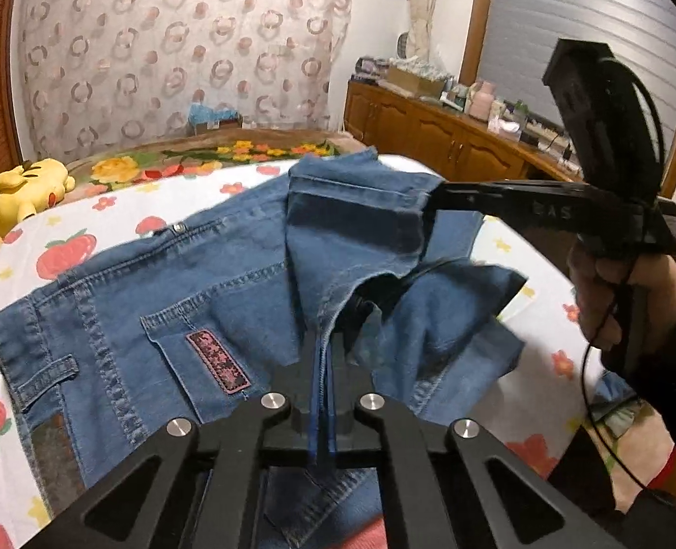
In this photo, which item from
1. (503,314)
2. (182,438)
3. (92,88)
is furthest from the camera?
(92,88)

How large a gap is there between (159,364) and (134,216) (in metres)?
0.224

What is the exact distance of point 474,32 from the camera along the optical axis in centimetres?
136.3

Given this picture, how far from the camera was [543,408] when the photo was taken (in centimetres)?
19.8

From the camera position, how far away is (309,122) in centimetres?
209.1

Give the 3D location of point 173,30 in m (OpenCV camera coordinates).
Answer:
(-1.004, -1.524, 1.220)

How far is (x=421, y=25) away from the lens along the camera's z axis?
1577mm

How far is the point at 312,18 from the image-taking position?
154.9cm

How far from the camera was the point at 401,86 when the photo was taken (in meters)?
1.666

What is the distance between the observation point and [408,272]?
0.186 meters

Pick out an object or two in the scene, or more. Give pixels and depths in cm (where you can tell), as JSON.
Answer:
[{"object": "waistband", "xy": [37, 356]}, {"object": "bed", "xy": [86, 213], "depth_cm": 28.1}, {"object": "jeans", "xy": [135, 312], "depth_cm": 17.3}]

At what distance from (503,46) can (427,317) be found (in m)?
2.100

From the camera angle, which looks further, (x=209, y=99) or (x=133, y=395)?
(x=209, y=99)

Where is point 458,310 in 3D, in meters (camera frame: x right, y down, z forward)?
(0.073, 0.022, 0.174)

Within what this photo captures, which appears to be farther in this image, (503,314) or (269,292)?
(503,314)

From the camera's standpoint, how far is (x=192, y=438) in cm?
6.1

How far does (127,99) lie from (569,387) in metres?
2.297

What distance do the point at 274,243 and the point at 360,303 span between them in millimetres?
113
